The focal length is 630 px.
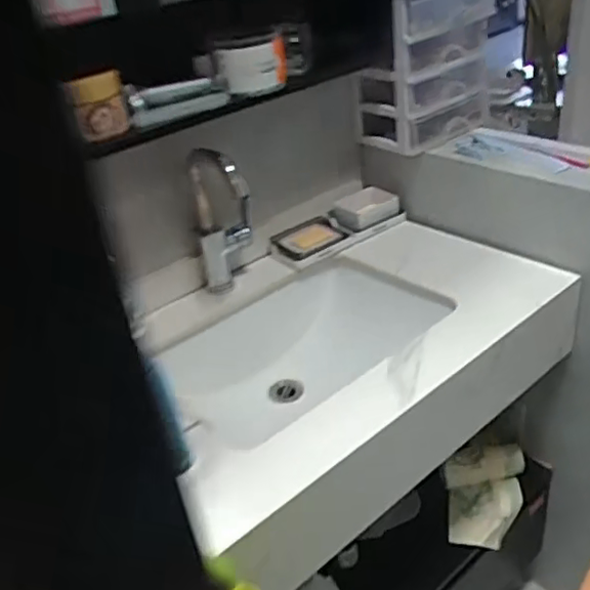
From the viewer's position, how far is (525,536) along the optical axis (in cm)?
140.5

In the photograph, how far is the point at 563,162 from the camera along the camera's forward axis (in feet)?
3.40

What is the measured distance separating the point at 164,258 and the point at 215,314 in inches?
5.93

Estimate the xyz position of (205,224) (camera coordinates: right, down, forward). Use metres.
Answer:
(-0.153, -0.120, 1.084)

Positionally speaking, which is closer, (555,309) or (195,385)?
(555,309)

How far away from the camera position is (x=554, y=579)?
4.826 feet

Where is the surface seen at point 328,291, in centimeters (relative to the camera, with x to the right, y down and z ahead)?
(6.1, -0.7, 116.1)

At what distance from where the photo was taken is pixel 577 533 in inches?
56.72

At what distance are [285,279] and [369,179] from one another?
1.214ft

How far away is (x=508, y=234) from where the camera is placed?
110.8cm

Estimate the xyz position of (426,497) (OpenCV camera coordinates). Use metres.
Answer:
(0.241, 0.370, 1.158)

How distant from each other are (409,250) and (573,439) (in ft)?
1.76

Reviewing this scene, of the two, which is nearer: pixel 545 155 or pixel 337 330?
pixel 545 155

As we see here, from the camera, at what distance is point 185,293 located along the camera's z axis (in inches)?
42.74

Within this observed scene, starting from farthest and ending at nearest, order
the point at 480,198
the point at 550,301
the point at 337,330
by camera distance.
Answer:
the point at 337,330, the point at 480,198, the point at 550,301

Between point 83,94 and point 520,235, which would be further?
point 520,235

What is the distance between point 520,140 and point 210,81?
1.882ft

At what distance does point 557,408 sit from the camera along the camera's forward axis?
1.23 metres

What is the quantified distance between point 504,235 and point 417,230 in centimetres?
16.2

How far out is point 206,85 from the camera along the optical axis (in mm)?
901

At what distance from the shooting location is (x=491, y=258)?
3.671 ft

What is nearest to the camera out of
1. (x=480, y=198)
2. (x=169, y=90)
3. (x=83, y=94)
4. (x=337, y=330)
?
(x=83, y=94)

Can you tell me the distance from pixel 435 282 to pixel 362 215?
9.49 inches
